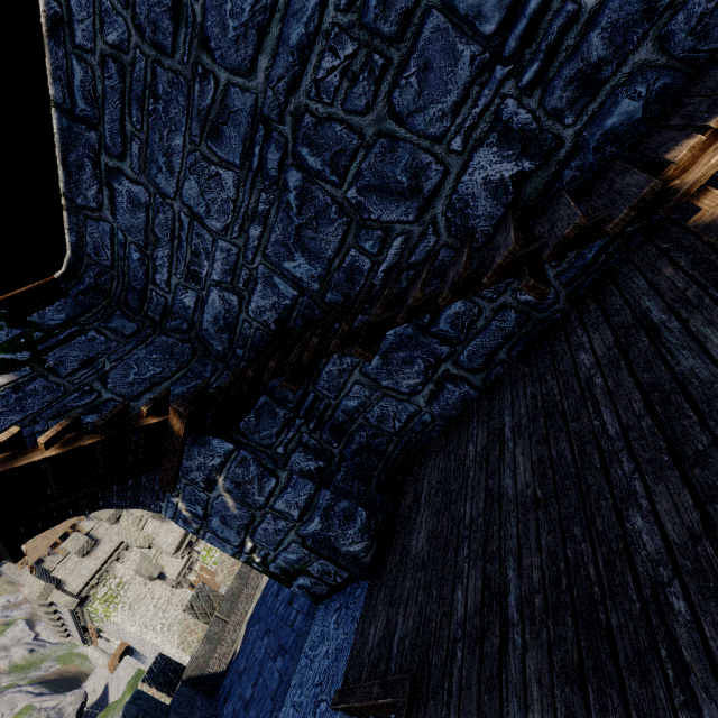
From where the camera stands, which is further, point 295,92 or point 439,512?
point 439,512

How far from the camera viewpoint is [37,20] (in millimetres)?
3533

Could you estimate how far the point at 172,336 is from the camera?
539 centimetres

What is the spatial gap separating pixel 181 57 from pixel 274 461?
4500 millimetres

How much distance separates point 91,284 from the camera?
17.5 feet

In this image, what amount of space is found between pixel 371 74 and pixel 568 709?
168 inches

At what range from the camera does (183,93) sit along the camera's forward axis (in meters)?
3.54

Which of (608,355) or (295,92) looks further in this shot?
(295,92)

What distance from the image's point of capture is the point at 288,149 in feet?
11.6

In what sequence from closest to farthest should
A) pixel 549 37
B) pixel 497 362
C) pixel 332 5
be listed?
pixel 549 37 < pixel 332 5 < pixel 497 362

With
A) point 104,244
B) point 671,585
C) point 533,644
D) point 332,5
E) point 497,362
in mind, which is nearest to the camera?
point 671,585

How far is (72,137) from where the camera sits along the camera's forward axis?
4.18 meters

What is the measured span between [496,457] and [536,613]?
1.42 m

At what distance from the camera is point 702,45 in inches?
93.7

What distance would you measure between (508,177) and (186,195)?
3.47 m

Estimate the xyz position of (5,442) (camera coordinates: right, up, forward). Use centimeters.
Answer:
(-278, -66, 282)

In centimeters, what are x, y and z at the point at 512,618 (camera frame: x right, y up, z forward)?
(92, -157, 217)

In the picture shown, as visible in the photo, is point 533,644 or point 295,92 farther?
point 295,92

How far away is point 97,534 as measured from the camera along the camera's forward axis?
31.3m

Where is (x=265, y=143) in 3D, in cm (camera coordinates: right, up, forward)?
(-93, 215, 357)

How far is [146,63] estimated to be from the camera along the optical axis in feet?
11.4

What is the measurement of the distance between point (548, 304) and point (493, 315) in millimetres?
530

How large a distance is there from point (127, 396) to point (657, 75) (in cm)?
600
